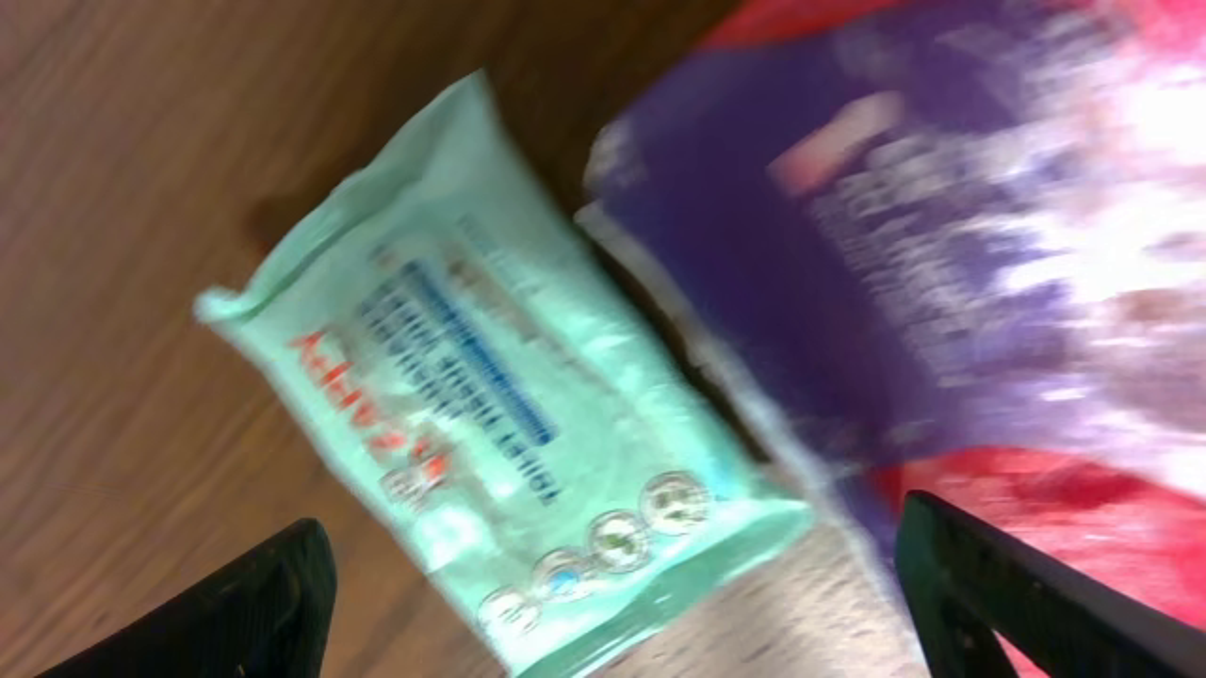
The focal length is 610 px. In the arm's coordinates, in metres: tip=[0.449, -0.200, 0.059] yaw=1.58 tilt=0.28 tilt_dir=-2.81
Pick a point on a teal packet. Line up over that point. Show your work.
Teal packet: pixel (500, 413)
Where the gripper would land: (616, 462)
Gap right in the image ≈ -0.026 m
Gap up in the image ≈ 0.011 m
Image right, in the arm's axes = (cos(yaw), sin(yaw)) = (cos(1.58), sin(1.58)) = (-0.009, 1.000)
Image up, in the arm's axes = (-sin(yaw), cos(yaw)) = (-1.000, -0.009)
Move = gap right * image right + gap up * image up = -0.026 * (-0.009, 1.000) + 0.011 * (-1.000, -0.009) = (-0.011, -0.026) m
New position = tip + move = (0.449, -0.200) + (-0.011, -0.026) = (0.438, -0.226) m
Length of the move = sqrt((-0.011)^2 + (-0.026)^2) = 0.028 m
Lined up already (within 0.02 m)? 0.028 >= 0.02, so no
